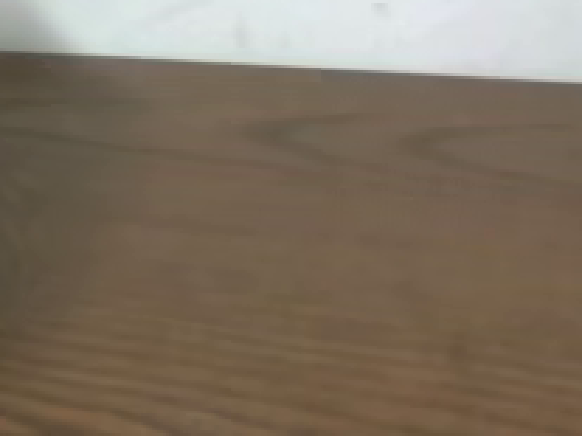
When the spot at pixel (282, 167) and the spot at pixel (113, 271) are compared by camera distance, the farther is the spot at pixel (282, 167).
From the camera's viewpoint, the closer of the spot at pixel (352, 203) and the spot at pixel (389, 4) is the spot at pixel (352, 203).
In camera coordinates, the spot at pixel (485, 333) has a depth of 40 centimeters.
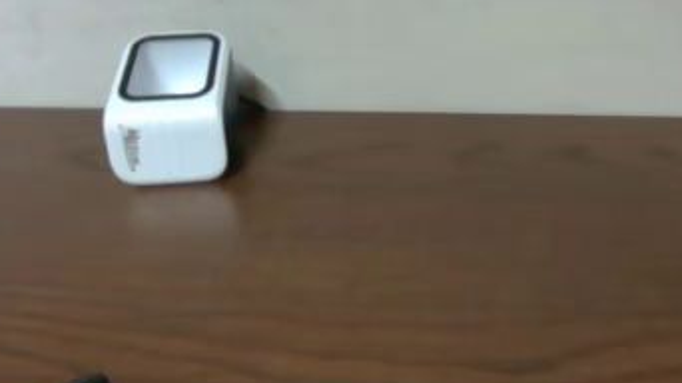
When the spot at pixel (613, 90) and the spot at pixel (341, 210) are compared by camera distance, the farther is the spot at pixel (613, 90).
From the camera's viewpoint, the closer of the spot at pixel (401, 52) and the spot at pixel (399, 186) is the spot at pixel (399, 186).
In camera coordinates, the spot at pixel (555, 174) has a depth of 49 centimeters.
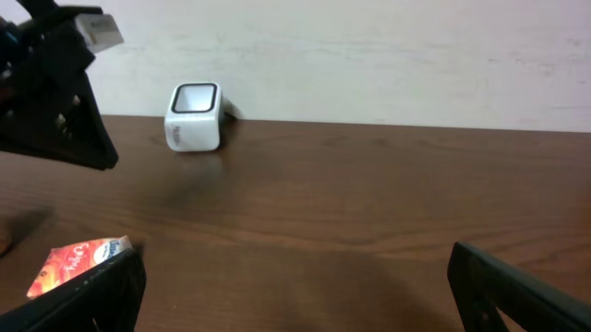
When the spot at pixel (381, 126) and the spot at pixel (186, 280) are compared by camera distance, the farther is the spot at pixel (381, 126).
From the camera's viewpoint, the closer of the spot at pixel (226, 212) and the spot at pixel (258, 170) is the spot at pixel (226, 212).
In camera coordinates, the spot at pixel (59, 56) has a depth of 18 centimeters.
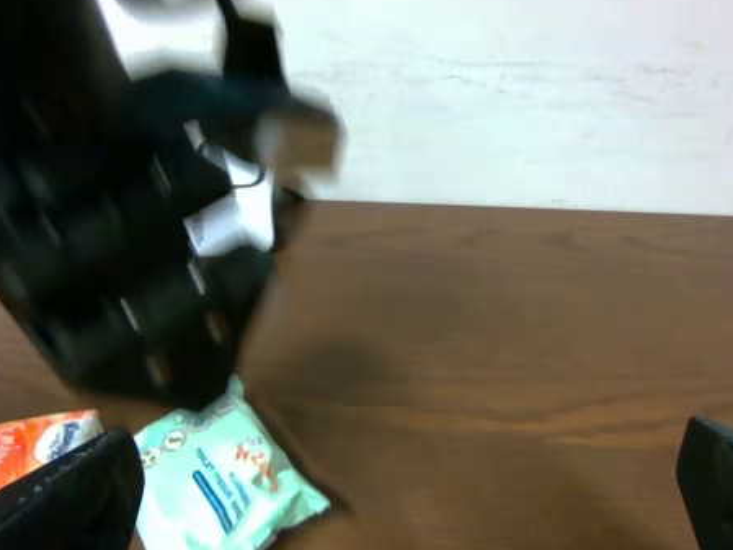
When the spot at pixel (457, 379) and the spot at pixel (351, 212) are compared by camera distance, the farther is the spot at pixel (351, 212).
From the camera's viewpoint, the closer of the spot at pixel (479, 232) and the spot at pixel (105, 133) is the spot at pixel (105, 133).
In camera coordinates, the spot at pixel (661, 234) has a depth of 52 centimeters.
